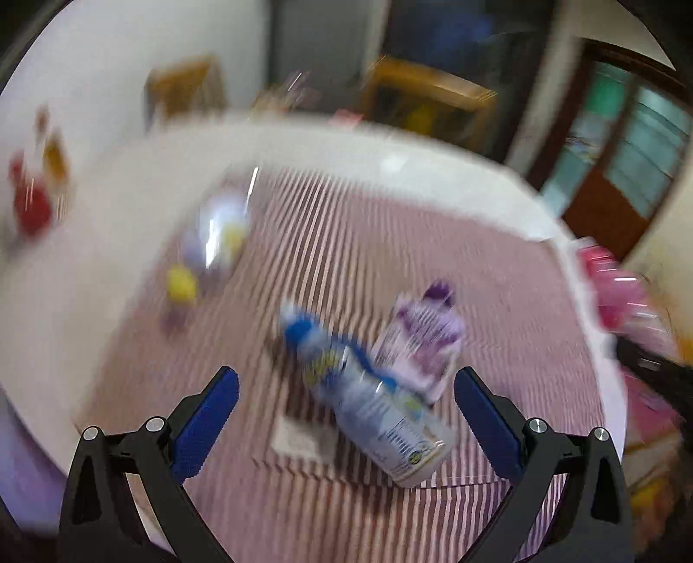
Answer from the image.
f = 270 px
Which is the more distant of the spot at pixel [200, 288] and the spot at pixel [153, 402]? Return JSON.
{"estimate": "spot at pixel [200, 288]"}
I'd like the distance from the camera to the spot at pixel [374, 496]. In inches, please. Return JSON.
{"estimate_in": 6.3}
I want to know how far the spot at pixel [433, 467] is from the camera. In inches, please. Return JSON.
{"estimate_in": 5.1}
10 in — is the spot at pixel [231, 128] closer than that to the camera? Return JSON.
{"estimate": false}
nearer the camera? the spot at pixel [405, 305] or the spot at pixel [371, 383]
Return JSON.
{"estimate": "spot at pixel [371, 383]"}
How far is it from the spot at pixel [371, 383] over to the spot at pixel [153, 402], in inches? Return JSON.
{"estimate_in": 7.3}
